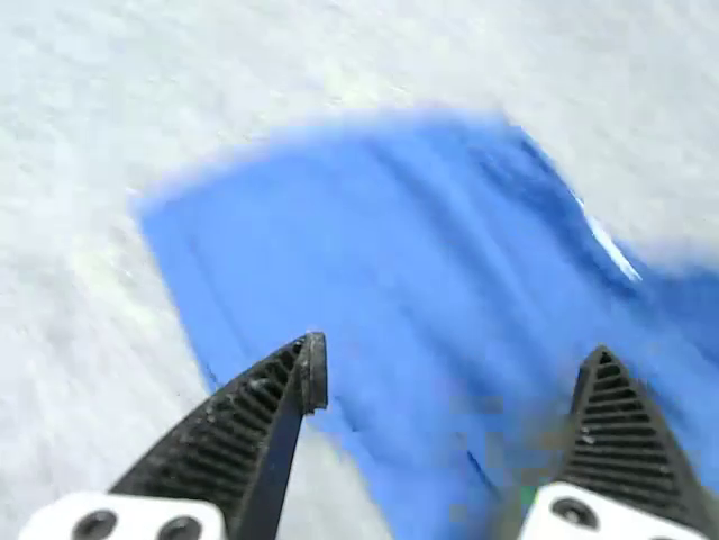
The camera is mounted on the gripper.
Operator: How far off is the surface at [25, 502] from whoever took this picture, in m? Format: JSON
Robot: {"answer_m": 0.224}
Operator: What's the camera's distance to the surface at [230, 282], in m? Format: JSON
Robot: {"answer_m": 0.239}
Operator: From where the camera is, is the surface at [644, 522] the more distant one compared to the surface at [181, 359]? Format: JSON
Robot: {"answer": false}
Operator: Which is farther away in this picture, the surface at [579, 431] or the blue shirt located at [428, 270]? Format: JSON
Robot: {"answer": "blue shirt located at [428, 270]"}
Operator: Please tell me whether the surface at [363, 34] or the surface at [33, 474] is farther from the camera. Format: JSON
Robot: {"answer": "surface at [363, 34]"}
